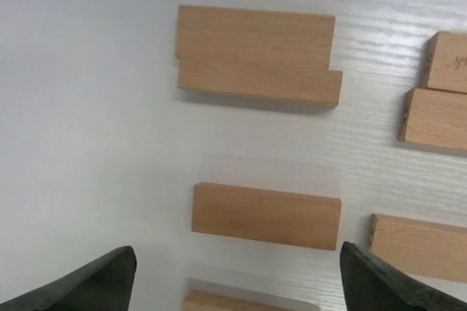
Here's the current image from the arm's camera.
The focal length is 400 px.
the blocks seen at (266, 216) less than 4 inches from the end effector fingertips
yes
